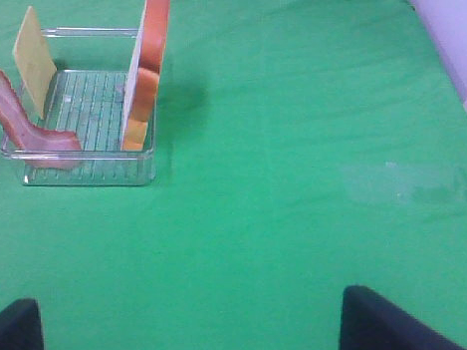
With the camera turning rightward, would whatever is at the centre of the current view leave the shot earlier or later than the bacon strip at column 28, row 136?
Later.

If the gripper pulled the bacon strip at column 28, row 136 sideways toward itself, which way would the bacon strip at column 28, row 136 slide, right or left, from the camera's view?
Right.

